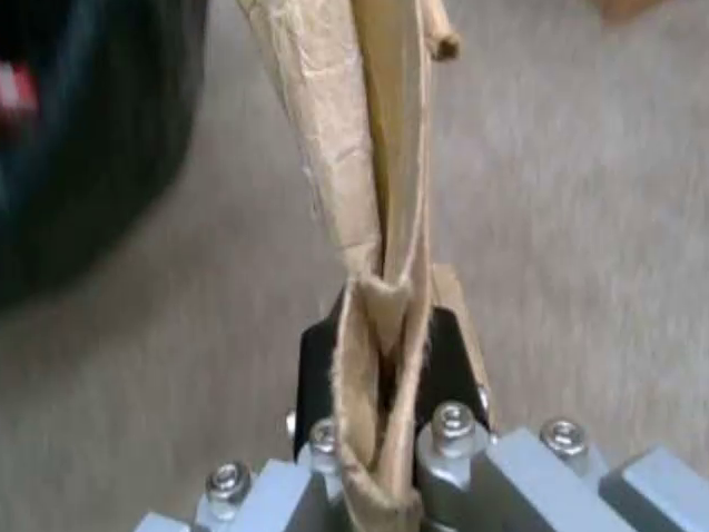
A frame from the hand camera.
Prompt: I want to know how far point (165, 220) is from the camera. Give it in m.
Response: Depth: 0.403 m.

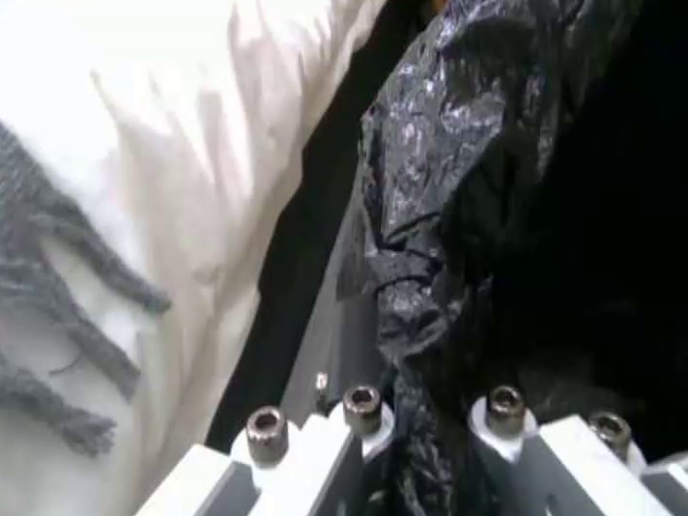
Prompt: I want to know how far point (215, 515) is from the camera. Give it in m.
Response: Depth: 0.080 m.

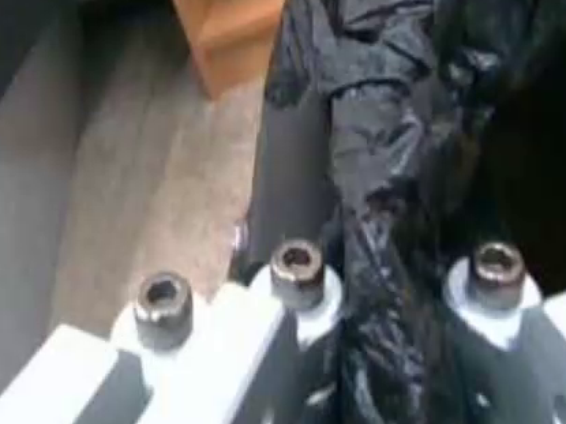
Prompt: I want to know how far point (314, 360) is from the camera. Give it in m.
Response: Depth: 0.100 m.

